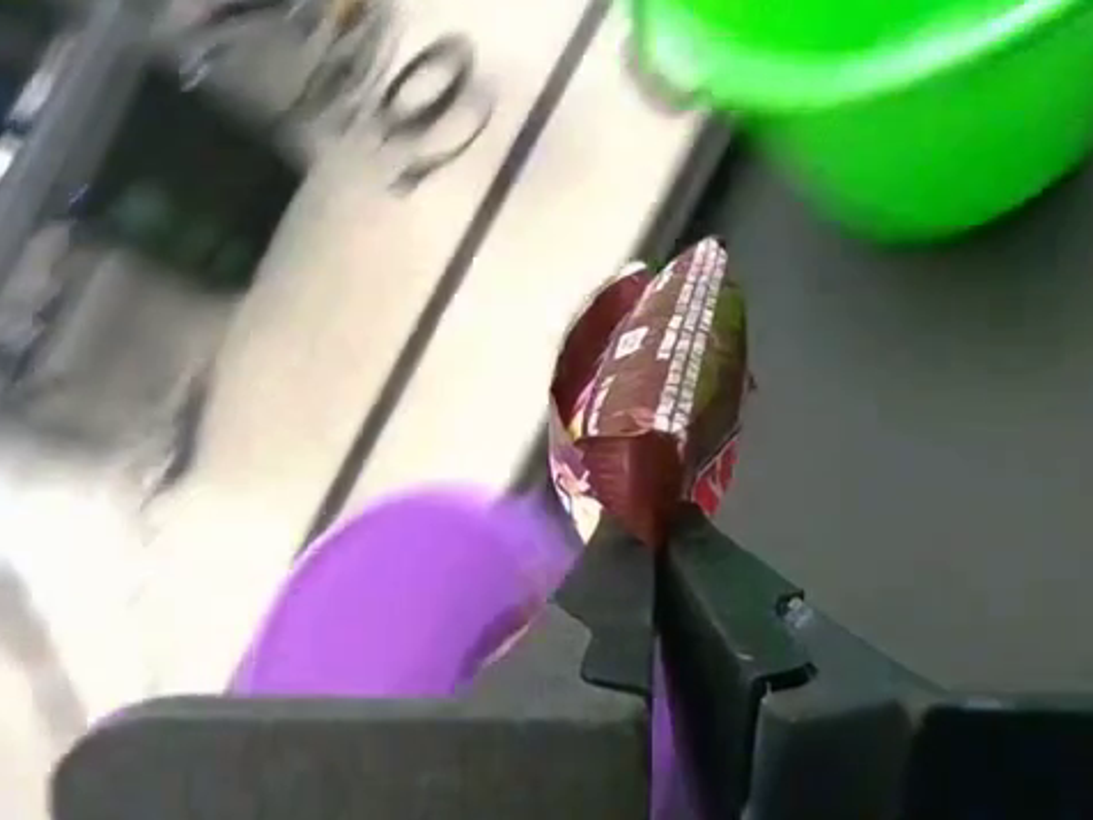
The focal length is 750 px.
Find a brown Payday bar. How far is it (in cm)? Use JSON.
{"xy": [653, 359], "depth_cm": 11.2}
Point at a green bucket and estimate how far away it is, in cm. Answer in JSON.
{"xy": [928, 104], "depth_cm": 20.9}
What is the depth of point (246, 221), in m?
2.338
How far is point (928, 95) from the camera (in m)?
0.205
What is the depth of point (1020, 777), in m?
0.035
